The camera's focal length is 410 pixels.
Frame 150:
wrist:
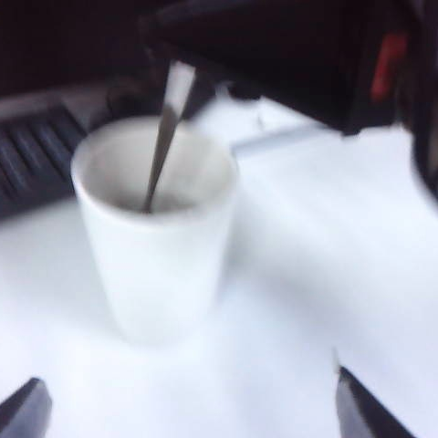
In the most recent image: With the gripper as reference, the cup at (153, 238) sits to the left.
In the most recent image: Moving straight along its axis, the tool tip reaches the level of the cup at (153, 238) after 4 inches.
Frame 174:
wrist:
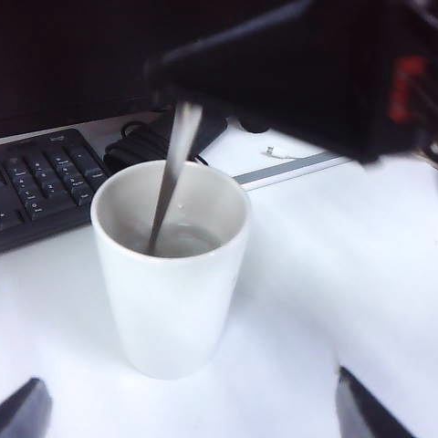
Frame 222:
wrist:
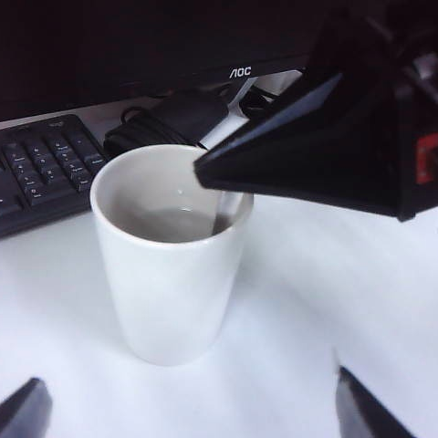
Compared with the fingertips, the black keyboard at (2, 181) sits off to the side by 7 inches to the left.
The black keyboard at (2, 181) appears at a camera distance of 13 inches.
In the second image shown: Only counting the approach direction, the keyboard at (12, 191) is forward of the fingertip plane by 10 inches.
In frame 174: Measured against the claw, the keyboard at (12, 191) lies left.
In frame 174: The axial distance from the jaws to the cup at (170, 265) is 3 inches.
